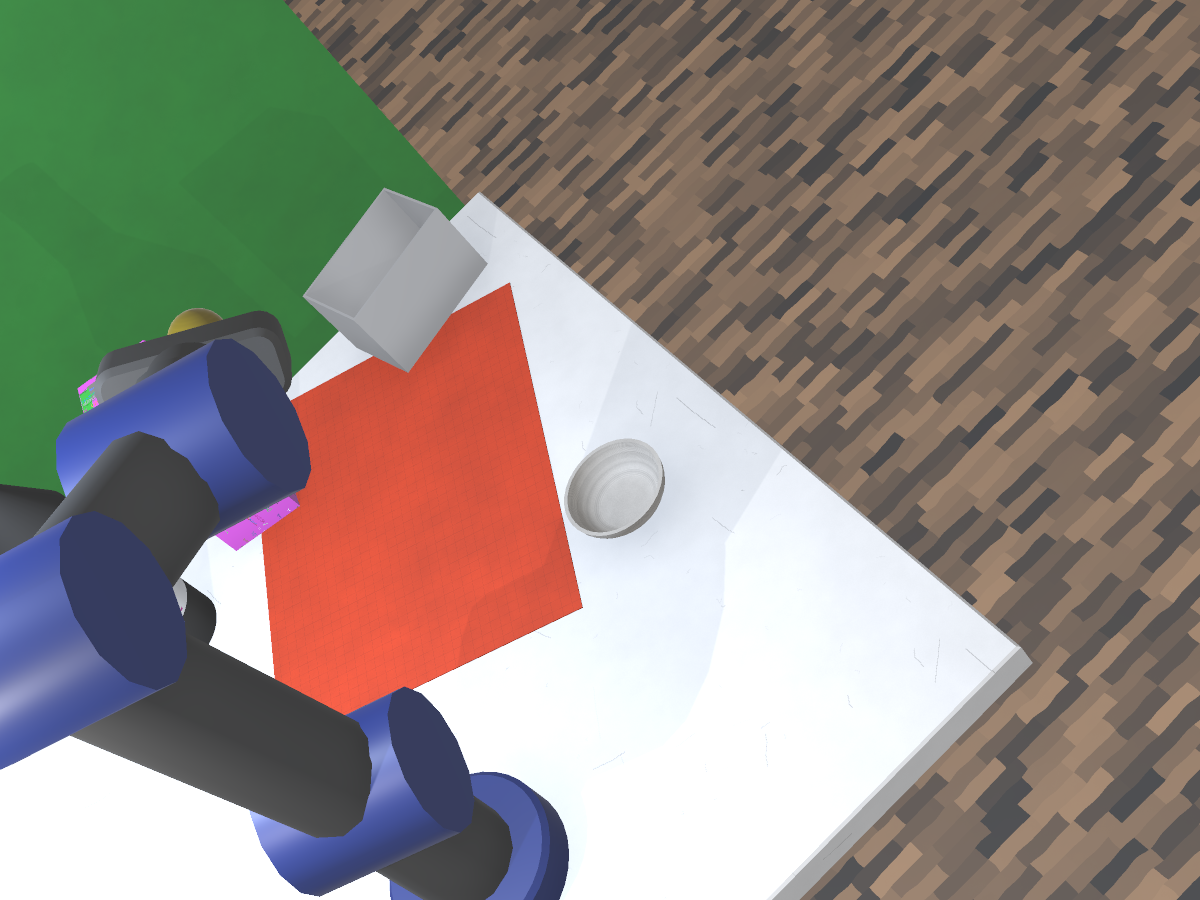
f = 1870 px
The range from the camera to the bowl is 1.45 m.
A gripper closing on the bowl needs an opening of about 0.08 m.
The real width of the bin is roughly 0.11 m.
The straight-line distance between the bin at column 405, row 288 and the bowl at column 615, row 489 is 0.29 m.
